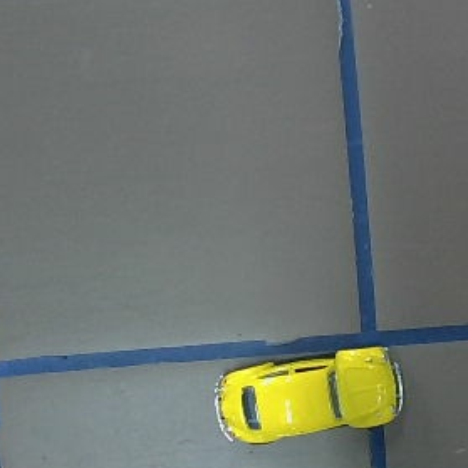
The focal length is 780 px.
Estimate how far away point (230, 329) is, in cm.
48.3
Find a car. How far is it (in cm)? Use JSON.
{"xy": [309, 396], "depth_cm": 44.4}
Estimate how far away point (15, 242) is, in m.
0.48
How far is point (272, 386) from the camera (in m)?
0.45
